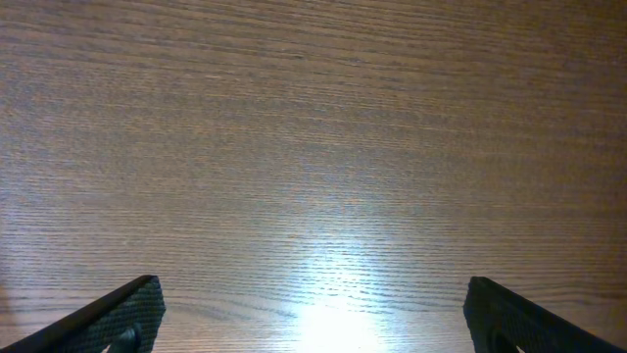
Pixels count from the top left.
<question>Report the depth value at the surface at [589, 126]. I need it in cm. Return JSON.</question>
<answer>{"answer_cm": 23.0}</answer>
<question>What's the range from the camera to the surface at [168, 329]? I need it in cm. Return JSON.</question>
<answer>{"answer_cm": 22.7}</answer>
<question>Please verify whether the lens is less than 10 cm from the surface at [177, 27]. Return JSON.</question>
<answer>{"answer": false}</answer>
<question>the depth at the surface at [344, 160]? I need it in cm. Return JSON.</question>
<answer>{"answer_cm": 20.9}</answer>
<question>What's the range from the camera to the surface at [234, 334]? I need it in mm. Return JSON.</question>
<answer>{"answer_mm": 237}</answer>
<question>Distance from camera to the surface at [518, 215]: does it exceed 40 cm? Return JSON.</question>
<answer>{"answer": false}</answer>
